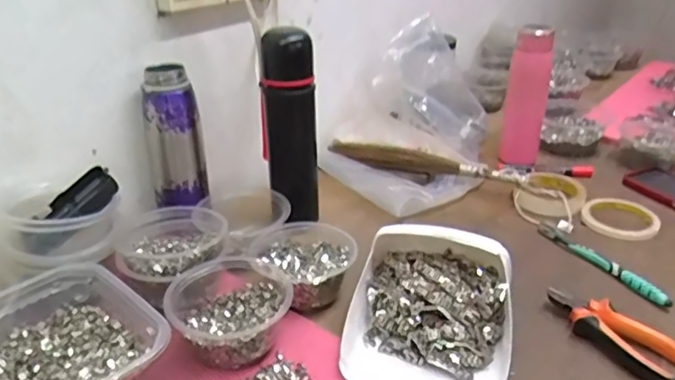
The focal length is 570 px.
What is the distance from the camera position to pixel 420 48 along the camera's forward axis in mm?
990

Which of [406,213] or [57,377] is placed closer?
[57,377]

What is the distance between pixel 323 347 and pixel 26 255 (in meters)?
0.307

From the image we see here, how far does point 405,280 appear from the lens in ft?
1.904

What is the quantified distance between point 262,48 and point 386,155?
295mm

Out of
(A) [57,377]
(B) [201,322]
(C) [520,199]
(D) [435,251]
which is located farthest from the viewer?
(C) [520,199]

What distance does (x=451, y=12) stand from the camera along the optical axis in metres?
1.318

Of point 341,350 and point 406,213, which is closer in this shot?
point 341,350

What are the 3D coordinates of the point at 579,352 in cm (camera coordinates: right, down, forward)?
(23.7, 15.9, 55.8)

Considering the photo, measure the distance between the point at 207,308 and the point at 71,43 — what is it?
32.2 cm

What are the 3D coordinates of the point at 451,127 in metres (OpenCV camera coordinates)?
(0.196, -0.107, 0.978)

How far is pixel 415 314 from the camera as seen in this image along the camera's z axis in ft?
1.811

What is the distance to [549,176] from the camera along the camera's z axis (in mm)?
857

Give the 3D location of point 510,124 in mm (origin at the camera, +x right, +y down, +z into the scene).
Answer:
(303, -115, 995)

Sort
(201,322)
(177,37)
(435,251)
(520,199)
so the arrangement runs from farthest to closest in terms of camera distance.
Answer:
1. (520,199)
2. (177,37)
3. (435,251)
4. (201,322)

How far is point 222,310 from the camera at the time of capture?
0.580m

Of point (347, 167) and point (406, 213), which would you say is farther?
point (347, 167)

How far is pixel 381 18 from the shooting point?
99.9 centimetres

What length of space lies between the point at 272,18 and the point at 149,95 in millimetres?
235

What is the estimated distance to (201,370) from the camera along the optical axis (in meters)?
0.523

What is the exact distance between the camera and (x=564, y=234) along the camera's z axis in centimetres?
73.0

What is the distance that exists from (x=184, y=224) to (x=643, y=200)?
634 mm

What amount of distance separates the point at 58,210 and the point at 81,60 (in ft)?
0.544
